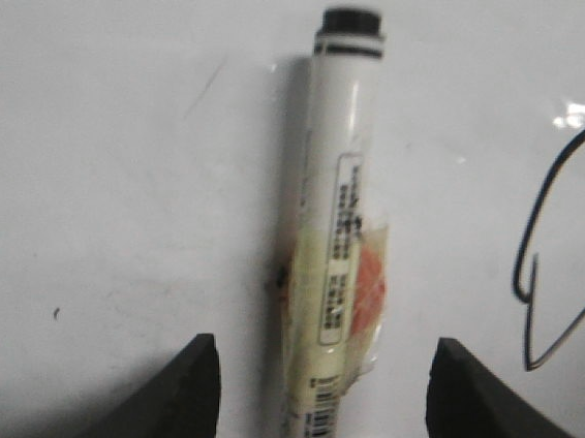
1. How far is the fingertip position from the white marker seen at column 334, row 269?
Options: 11 millimetres | 24 millimetres
24 millimetres
